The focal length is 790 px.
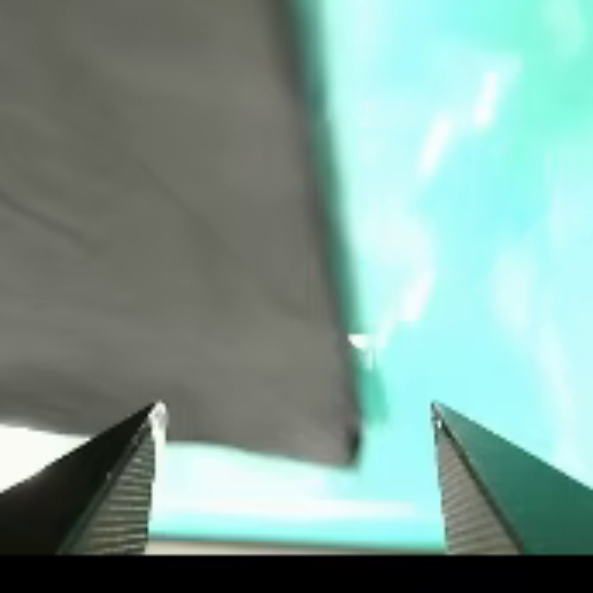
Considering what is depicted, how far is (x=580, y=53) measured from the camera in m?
0.197

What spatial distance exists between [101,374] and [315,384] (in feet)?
0.283

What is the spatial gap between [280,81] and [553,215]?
0.085m

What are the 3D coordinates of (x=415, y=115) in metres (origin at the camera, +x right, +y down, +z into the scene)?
(0.032, -0.048, 0.214)

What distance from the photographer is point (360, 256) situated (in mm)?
248

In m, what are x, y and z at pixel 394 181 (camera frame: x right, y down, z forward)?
(0.028, -0.033, 0.228)

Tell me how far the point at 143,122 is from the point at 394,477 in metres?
0.174

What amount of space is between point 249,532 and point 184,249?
16.6cm

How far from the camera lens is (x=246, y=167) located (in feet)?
0.766

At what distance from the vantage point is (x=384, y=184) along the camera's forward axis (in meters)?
0.229

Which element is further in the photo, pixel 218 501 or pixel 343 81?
pixel 218 501

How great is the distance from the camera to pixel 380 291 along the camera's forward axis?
25.6 centimetres

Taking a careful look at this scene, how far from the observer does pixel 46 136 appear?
238 mm

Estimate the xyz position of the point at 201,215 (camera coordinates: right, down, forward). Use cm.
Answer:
(-3.0, -2.6, 24.8)

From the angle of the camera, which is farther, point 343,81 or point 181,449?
point 181,449

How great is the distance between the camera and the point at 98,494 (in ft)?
0.413

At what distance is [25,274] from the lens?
0.916ft

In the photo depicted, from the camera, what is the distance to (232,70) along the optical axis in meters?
0.214

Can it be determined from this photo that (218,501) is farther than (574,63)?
Yes

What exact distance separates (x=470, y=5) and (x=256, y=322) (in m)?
0.126
